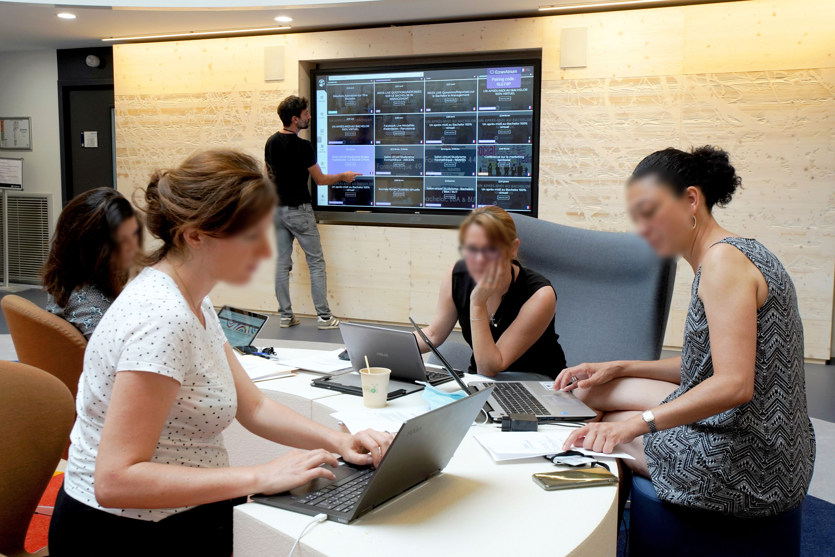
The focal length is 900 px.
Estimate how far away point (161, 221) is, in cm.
135.4
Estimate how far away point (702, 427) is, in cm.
196.8
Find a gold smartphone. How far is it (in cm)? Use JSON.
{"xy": [574, 478], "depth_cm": 168.1}
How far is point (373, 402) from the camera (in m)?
2.102
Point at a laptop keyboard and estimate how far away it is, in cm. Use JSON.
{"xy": [340, 493], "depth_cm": 158.5}
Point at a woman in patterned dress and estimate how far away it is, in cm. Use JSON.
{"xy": [720, 363], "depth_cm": 187.3}
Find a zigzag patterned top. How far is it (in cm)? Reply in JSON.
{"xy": [751, 430], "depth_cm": 192.0}
